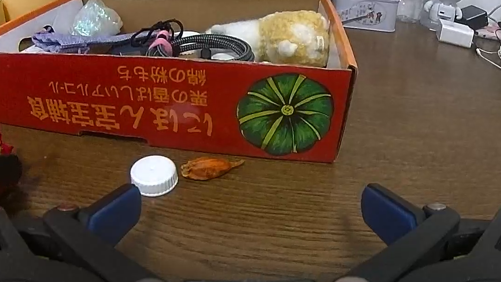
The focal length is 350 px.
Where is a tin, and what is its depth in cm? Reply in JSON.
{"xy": [367, 7], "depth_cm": 50.6}
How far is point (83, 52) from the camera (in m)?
0.274
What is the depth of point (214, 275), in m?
0.152
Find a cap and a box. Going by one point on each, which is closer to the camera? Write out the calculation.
Cap: pixel (154, 175), depth ~ 20.1 cm
Box: pixel (142, 111), depth ~ 22.3 cm
Depths: 20.1 < 22.3
Answer: cap
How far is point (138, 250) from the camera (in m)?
0.162
